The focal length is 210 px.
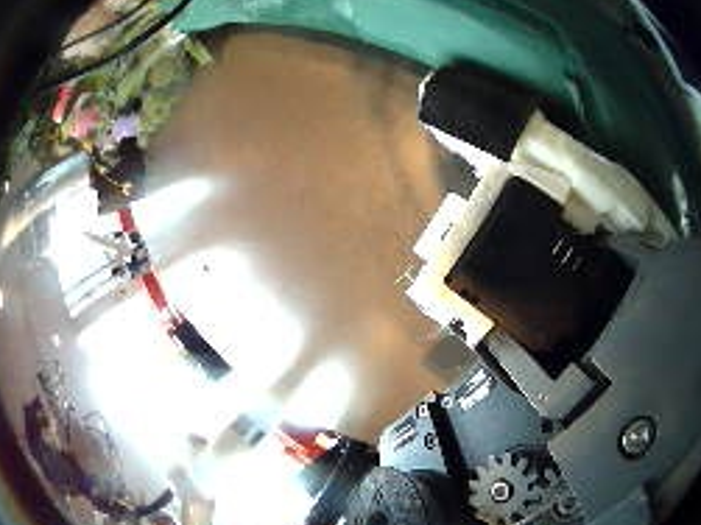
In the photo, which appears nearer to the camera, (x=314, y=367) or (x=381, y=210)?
(x=381, y=210)

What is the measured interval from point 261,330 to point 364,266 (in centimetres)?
14.4

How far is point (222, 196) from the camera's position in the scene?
0.126 meters

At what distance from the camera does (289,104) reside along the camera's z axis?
75 millimetres

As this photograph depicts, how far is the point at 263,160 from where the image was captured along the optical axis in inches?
3.73

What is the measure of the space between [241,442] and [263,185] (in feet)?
1.649

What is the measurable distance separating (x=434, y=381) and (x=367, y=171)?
0.110 meters

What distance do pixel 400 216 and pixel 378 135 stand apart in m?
0.029

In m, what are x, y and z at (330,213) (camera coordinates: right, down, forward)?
(-0.008, -0.021, 0.089)

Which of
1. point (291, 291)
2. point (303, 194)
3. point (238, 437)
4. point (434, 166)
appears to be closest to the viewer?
point (434, 166)

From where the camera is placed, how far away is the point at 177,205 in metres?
0.176

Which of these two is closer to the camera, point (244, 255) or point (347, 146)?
point (347, 146)

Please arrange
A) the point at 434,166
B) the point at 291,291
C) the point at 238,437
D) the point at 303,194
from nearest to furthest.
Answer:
the point at 434,166
the point at 303,194
the point at 291,291
the point at 238,437

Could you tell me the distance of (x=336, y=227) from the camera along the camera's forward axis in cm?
9.0

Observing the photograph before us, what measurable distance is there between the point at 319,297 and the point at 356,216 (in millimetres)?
54

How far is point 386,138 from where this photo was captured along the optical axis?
64mm

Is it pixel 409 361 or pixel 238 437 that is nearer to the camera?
pixel 409 361

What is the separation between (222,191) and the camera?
0.406 feet

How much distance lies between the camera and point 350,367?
0.135 metres

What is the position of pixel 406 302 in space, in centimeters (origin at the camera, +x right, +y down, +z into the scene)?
(2.4, 1.7, 8.8)

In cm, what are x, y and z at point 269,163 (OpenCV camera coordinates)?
(-3.9, -4.8, 9.4)

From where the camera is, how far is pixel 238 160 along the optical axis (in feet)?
0.340

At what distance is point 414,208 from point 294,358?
0.165 meters
